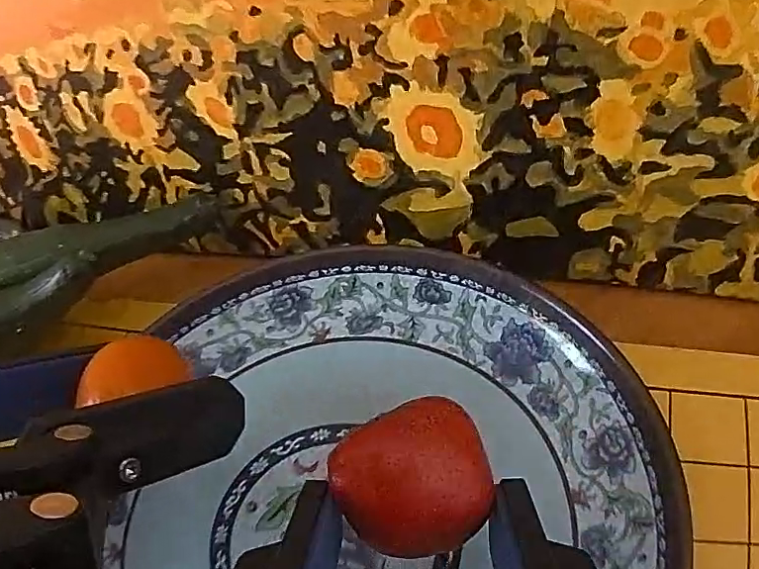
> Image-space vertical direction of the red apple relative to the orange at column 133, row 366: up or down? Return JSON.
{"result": "down"}
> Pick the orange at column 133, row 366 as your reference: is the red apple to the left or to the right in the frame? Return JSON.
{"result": "right"}
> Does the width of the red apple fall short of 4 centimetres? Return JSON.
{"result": true}
